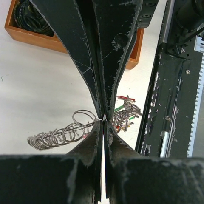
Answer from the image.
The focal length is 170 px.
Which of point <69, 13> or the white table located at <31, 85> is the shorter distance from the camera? Point <69, 13>
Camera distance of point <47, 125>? Around 341 millimeters
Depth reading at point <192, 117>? Around 392 millimeters
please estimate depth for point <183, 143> Around 382 millimeters
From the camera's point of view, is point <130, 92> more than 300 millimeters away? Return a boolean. True
